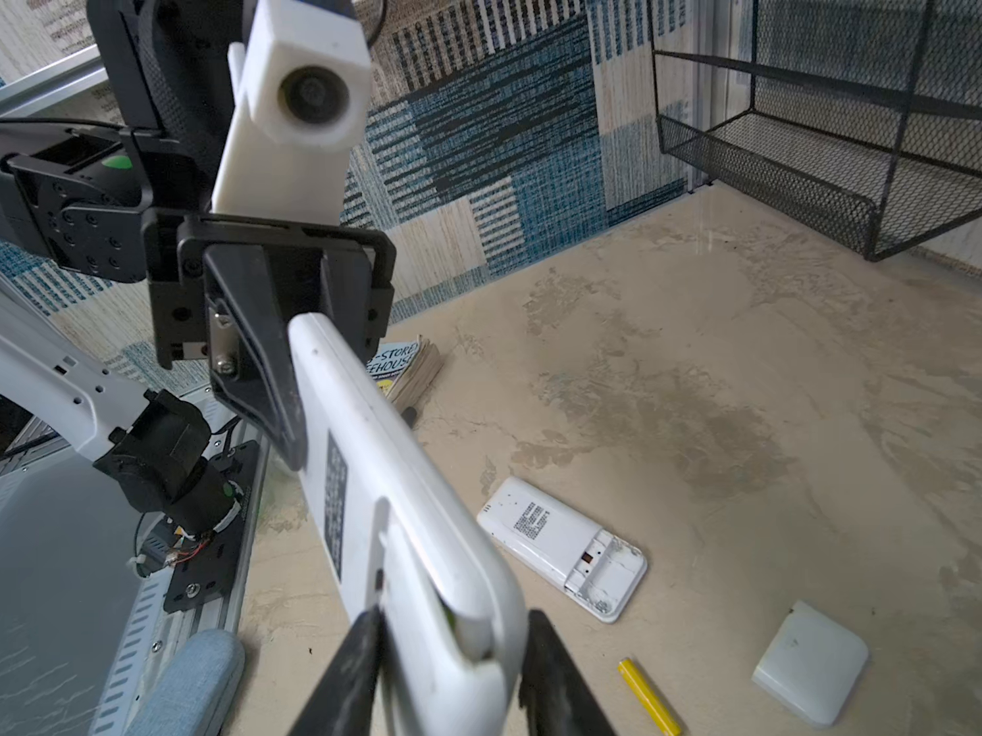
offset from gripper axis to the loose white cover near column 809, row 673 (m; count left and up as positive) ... (-0.20, -0.15)
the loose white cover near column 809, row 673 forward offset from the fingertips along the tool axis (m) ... 0.09
